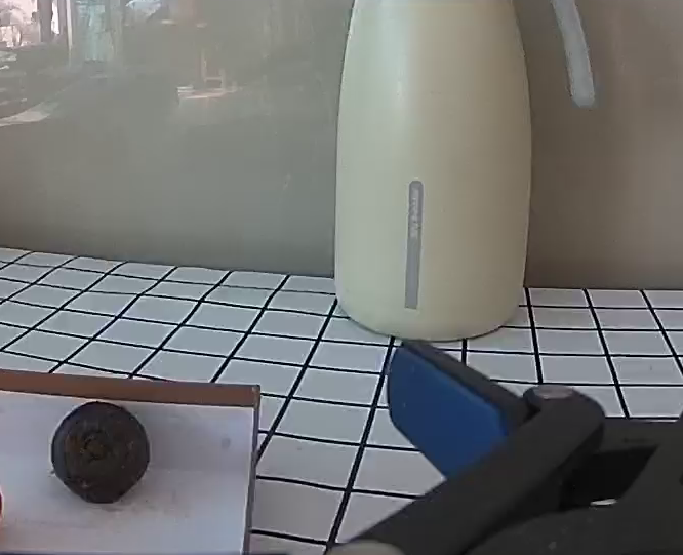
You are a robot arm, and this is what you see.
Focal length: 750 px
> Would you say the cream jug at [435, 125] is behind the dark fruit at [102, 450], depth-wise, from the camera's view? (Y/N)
Y
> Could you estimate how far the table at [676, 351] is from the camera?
47.0 centimetres
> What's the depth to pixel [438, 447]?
12.1 centimetres
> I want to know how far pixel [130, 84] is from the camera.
62.5 centimetres
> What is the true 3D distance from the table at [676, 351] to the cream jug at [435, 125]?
21.8 centimetres
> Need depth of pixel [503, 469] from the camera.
8.1 centimetres
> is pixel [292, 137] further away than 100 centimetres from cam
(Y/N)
N
